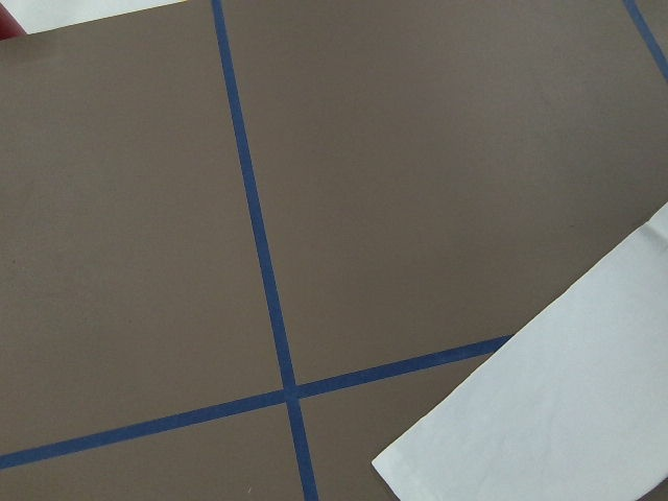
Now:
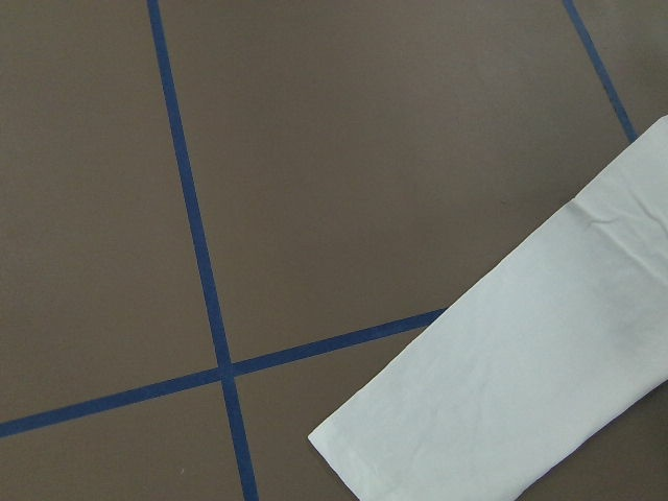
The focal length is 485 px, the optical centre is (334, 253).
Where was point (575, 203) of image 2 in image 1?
[649, 226]
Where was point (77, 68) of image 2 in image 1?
[153, 100]
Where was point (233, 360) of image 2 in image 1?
[298, 382]
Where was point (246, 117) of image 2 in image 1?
[310, 143]
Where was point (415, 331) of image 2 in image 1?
[481, 357]
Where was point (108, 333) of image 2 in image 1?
[180, 353]
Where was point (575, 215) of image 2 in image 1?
[649, 239]
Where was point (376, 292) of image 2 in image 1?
[439, 317]
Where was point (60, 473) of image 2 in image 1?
[135, 487]
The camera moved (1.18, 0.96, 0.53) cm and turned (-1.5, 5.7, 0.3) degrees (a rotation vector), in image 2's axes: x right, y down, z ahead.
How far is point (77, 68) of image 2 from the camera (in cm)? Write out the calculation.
In image 1: (153, 100)
Lens distortion: small
With the camera's turn undone = (153, 100) rotated by (1.5, -5.7, -0.3) degrees = (93, 80)
Shift in x = 93 - 77 = 16 px
Pixels from centre = 93 - 334 = -241 px
Depth = (focal length · move right - pixels from centre · move ahead) / shift = (485 · 1.18 - (-241) · 0.53) / 16 = (572.3 - (-127.73)) / 16 = 700.03 / 16 = 43.8 cm
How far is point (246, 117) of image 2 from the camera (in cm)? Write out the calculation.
In image 1: (310, 143)
Lens distortion: small
With the camera's turn undone = (310, 143) rotated by (1.5, -5.7, -0.3) degrees = (260, 129)
Shift in x = 260 - 246 = 14 px
Pixels from centre = 260 - 334 = -74 px
Depth = (focal length · move right - pixels from centre · move ahead) / shift = (485 · 1.18 - (-74) · 0.53) / 14 = (572.3 - (-39.22)) / 14 = 611.52 / 14 = 43.7 cm
